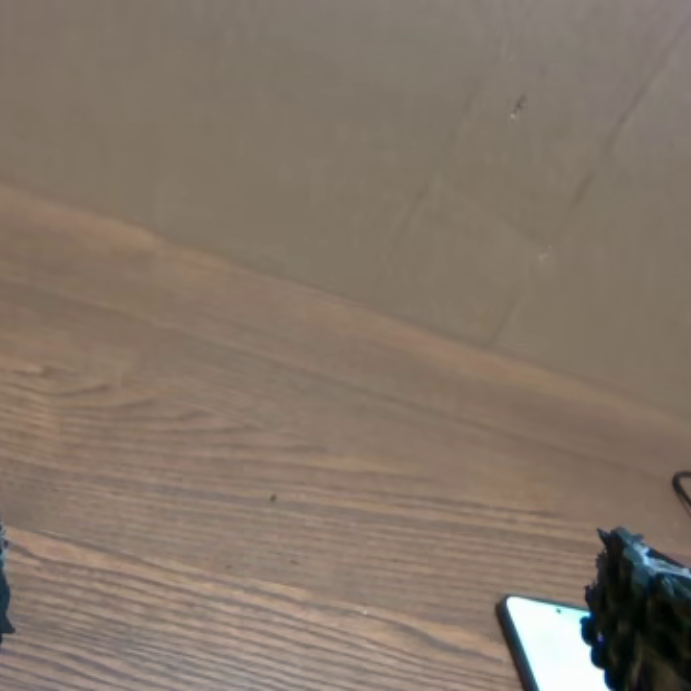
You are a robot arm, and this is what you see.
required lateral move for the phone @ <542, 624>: Right
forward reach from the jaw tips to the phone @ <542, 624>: 17.0 centimetres
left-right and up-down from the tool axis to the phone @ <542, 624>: Right by 13.0 centimetres / down by 21.7 centimetres
